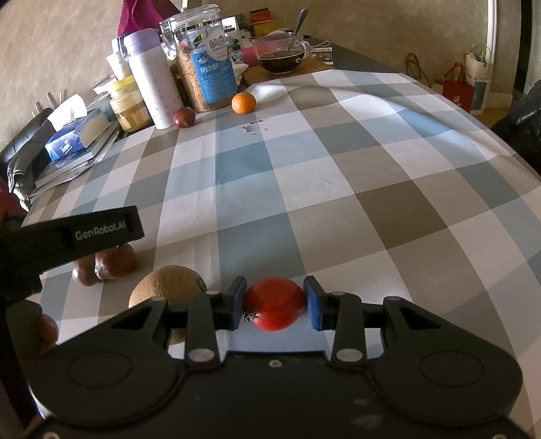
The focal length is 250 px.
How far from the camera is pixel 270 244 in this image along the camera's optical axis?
0.662ft

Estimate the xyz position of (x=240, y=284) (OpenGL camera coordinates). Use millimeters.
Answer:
(-17, -30, -118)

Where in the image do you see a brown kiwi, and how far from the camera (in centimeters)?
(166, 287), 13.7 centimeters

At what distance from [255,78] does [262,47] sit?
0.225ft

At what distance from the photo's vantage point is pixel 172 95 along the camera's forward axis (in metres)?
0.37

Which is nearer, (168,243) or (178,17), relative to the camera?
(168,243)

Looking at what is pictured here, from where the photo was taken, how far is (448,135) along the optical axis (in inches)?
10.11

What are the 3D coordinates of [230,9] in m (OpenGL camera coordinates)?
(-0.261, 1.195, -1.031)

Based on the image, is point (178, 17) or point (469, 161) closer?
point (469, 161)

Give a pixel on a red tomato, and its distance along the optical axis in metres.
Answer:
(276,302), 0.117 metres

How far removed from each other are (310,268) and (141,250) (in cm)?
16.2

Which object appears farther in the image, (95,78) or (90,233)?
(95,78)

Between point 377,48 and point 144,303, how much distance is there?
1.86 metres

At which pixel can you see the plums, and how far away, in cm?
[112, 263], 18.2 cm

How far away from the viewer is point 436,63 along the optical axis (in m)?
1.37

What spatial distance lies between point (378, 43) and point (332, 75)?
1.38 meters

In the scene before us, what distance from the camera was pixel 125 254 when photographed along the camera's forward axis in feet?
0.63

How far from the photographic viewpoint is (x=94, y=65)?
3.373 feet

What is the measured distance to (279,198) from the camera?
234 millimetres

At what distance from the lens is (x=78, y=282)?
0.18 metres
